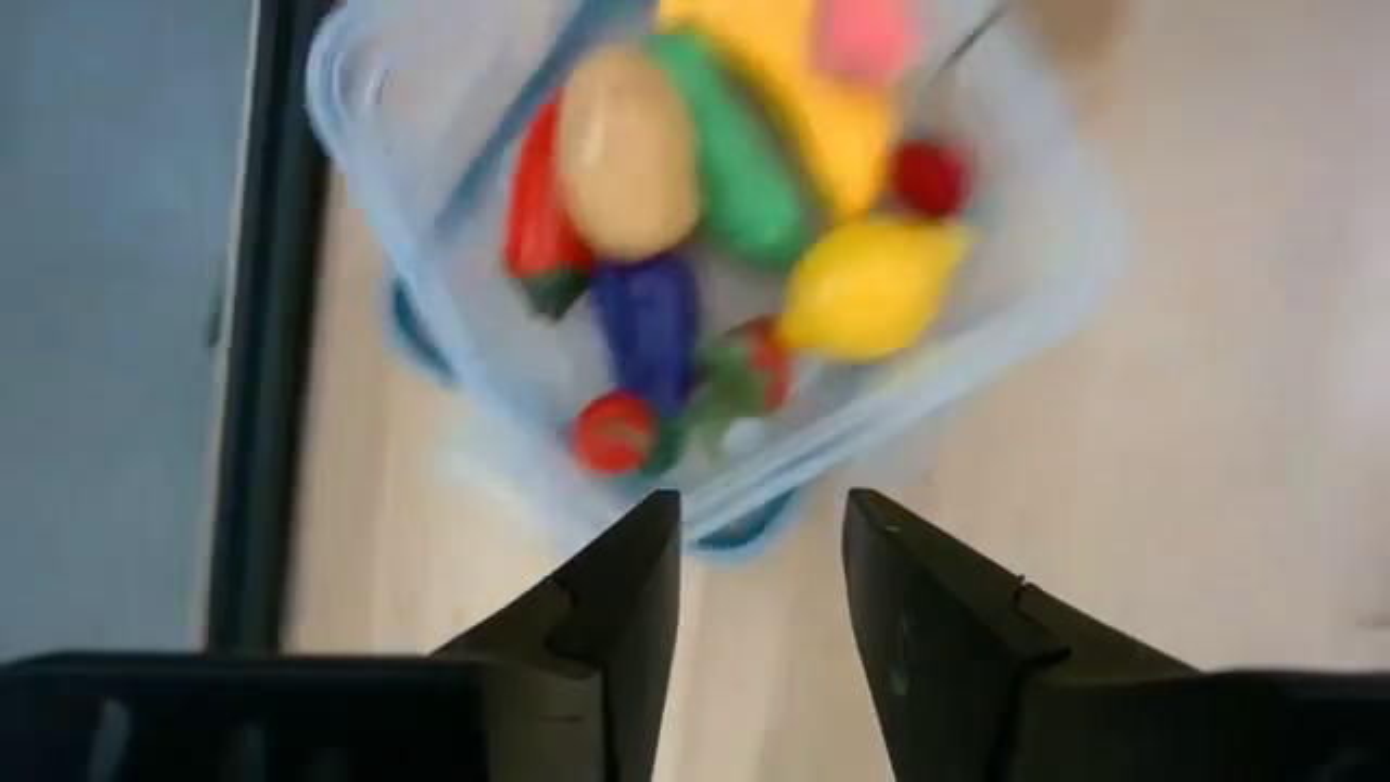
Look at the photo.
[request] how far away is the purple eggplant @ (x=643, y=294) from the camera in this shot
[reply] 20.8 centimetres
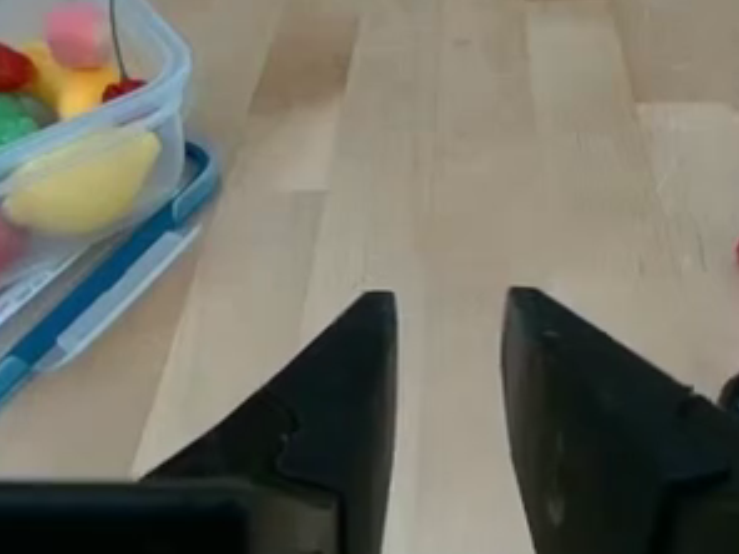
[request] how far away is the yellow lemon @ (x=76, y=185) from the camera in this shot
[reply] 29.6 centimetres
